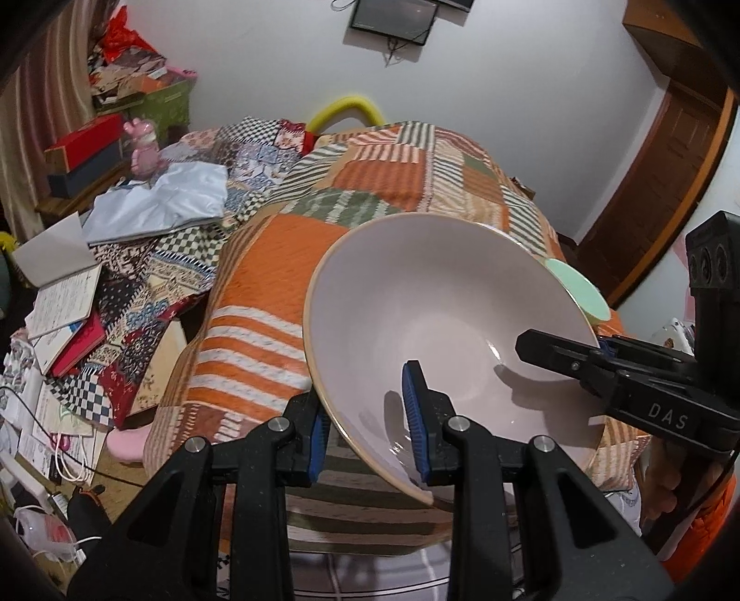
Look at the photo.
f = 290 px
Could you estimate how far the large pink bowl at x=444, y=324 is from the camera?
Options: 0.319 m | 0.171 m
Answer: 0.171 m
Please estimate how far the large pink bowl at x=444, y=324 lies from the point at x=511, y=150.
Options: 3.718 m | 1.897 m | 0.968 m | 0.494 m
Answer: 1.897 m
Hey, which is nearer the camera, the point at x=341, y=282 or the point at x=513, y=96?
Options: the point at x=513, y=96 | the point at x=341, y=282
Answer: the point at x=341, y=282
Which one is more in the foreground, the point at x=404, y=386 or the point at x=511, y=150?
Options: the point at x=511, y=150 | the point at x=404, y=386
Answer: the point at x=404, y=386
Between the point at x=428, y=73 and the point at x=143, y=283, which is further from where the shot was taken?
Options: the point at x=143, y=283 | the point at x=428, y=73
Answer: the point at x=428, y=73
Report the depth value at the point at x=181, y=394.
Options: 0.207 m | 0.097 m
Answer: 0.207 m
